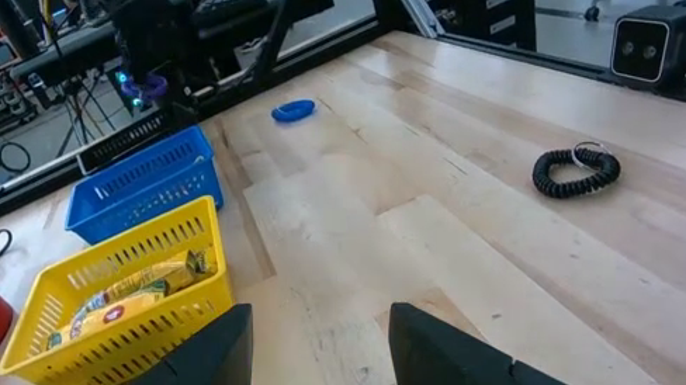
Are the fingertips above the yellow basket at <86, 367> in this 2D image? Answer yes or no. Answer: yes
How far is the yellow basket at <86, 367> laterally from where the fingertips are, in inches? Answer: left: 5.3 inches
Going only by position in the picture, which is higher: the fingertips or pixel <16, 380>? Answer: the fingertips
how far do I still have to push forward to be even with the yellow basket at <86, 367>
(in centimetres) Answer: 14.5 centimetres
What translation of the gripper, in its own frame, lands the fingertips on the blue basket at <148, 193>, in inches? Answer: left: 5.3 inches, down: 1.8 inches, forward: 12.1 inches
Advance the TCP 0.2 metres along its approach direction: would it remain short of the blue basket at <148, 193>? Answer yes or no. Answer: yes
